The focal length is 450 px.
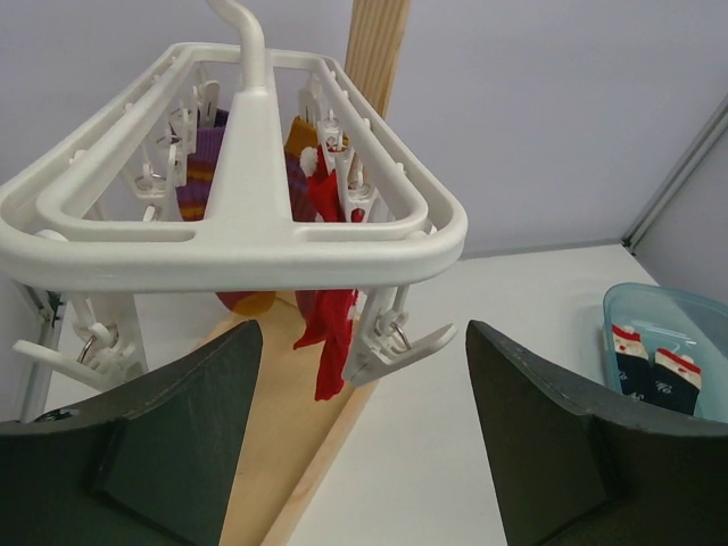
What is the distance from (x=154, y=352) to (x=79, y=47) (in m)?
0.40

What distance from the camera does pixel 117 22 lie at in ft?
1.59

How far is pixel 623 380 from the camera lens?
0.72 metres

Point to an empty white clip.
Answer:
[398,341]

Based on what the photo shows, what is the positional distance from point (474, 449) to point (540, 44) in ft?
1.91

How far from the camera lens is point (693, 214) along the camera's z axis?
3.044 feet

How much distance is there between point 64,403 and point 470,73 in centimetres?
72.7

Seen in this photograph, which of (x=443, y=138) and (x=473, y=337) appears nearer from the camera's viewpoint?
(x=473, y=337)

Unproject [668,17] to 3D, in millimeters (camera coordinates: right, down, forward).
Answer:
(450, -390, 657)

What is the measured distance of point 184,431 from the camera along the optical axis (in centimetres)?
9.1

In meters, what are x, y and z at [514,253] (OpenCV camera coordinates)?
(0.316, -0.057, 0.946)

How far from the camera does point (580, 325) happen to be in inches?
32.20

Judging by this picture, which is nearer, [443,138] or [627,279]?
[443,138]

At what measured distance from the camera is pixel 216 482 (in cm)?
11.0

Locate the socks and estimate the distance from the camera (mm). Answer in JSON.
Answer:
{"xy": [648, 370], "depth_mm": 736}

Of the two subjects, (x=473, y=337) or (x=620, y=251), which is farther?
(x=620, y=251)

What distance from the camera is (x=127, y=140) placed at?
194mm

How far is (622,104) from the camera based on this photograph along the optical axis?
0.75 m

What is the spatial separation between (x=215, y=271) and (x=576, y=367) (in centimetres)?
75.2
